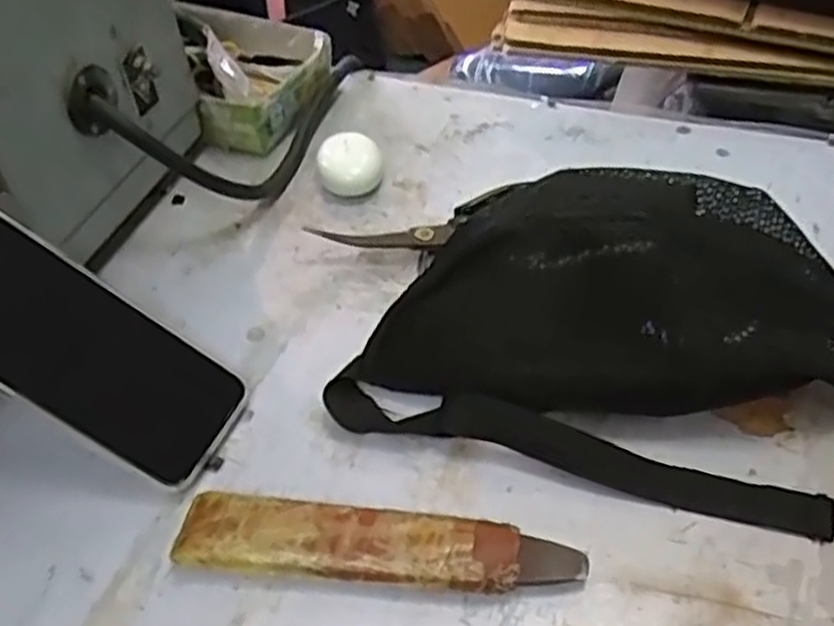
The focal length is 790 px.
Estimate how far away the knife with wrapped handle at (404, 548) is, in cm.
37.3
